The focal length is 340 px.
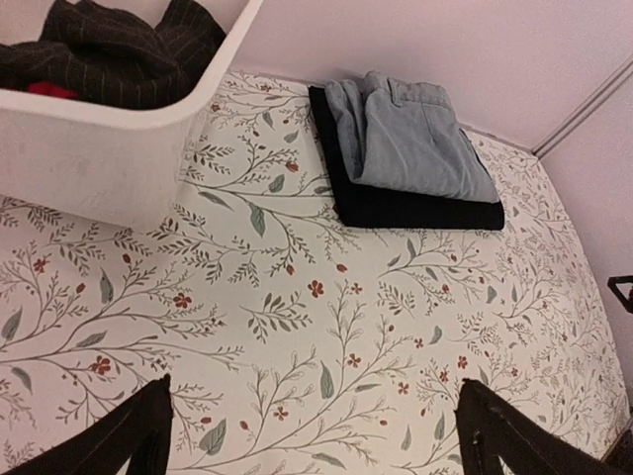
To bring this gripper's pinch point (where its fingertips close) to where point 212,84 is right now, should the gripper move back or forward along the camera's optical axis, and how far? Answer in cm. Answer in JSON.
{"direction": "forward", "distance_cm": 7.7}

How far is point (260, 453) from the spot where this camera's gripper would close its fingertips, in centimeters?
19.3

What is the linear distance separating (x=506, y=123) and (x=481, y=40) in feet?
0.906

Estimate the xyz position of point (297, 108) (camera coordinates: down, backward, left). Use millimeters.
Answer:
(-174, -450, 23)

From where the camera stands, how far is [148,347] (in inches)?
9.50

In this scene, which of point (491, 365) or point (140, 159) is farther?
point (491, 365)

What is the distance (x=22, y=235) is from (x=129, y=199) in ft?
0.462

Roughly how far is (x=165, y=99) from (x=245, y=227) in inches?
6.40

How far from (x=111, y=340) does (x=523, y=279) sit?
0.556 meters

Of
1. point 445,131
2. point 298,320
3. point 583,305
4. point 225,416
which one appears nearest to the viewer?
point 225,416

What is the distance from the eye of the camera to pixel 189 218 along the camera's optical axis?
31.1 cm

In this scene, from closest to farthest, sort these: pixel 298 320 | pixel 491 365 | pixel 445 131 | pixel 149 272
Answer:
pixel 149 272
pixel 298 320
pixel 491 365
pixel 445 131

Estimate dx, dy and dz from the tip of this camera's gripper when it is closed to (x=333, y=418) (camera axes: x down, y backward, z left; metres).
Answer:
(0.112, -0.175, -0.018)

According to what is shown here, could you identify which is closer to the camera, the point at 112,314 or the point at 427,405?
the point at 112,314

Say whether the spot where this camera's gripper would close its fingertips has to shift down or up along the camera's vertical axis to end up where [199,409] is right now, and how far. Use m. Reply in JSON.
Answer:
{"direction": "down", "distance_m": 0.088}

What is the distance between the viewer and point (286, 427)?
0.250 meters

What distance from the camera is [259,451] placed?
0.762 ft

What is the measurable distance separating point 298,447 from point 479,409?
0.724ft

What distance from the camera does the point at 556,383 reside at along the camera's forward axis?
1.285 ft

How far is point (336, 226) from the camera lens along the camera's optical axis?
1.227 feet

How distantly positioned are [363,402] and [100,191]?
284 mm

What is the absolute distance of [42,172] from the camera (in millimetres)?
183

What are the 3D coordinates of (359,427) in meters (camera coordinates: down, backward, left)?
(0.178, -0.272, -0.042)

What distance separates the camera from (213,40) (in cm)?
29.3

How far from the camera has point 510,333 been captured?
400 millimetres

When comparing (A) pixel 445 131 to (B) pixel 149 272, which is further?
(A) pixel 445 131

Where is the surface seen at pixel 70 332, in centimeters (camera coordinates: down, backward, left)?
(8.1, -21.9, 19.9)
